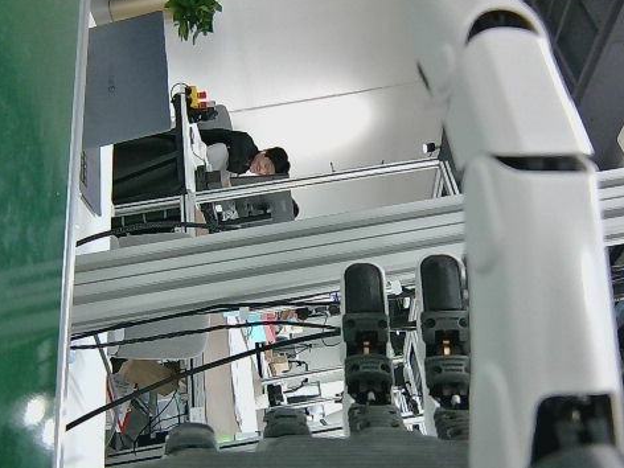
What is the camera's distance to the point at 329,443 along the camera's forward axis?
10.5cm

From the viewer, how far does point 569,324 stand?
80mm

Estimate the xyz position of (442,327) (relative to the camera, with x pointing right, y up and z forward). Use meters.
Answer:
(0.052, -0.037, 0.243)

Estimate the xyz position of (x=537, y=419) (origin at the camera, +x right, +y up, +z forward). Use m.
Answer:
(0.029, -0.024, 0.078)

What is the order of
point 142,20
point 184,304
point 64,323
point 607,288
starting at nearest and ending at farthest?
point 607,288 < point 64,323 < point 184,304 < point 142,20

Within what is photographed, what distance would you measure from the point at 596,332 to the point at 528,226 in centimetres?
1.7

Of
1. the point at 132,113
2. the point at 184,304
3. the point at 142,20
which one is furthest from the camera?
the point at 142,20

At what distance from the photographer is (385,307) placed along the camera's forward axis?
250 mm

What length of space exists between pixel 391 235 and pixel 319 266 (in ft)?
0.22

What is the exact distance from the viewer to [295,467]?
92 mm

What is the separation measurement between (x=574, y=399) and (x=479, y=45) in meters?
0.06

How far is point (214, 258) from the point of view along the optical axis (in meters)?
0.51

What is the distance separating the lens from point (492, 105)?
0.10 metres

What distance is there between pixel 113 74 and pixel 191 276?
84.0 cm

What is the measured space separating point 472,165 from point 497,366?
1.23 inches

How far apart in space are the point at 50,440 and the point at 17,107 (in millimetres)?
166

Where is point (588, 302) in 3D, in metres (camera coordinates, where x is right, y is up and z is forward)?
(0.037, -0.009, 0.081)

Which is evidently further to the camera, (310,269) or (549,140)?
(310,269)

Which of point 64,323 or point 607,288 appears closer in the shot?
point 607,288

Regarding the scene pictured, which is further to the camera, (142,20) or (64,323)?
(142,20)

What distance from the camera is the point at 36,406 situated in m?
0.28

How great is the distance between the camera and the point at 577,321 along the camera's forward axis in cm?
8.0

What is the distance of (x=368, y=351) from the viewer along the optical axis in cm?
24.1
